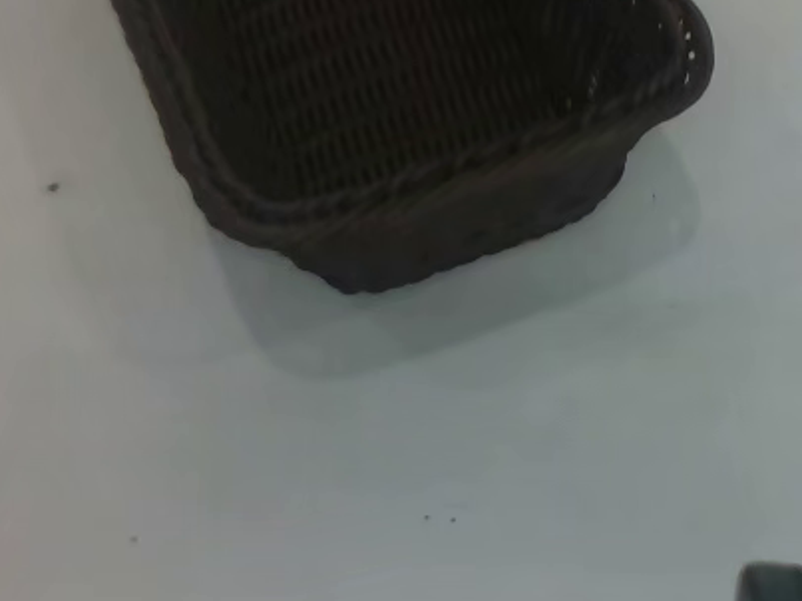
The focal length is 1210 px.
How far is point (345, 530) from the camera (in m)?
0.452
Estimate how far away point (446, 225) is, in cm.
46.1
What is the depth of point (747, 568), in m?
0.446
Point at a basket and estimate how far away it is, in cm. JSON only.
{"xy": [402, 64], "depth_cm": 55.7}
